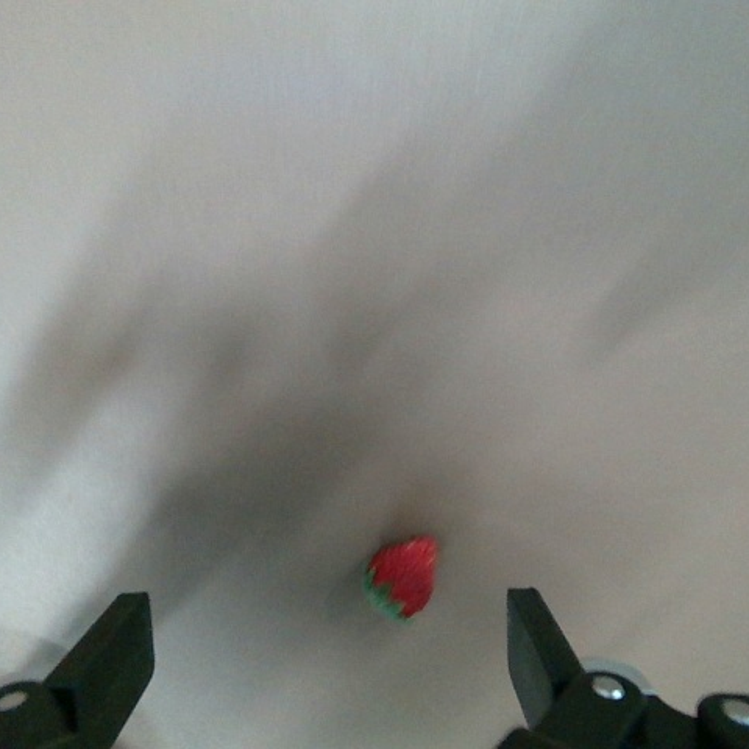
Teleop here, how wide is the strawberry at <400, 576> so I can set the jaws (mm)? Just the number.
28

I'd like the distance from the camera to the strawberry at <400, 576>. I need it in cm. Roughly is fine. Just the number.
24

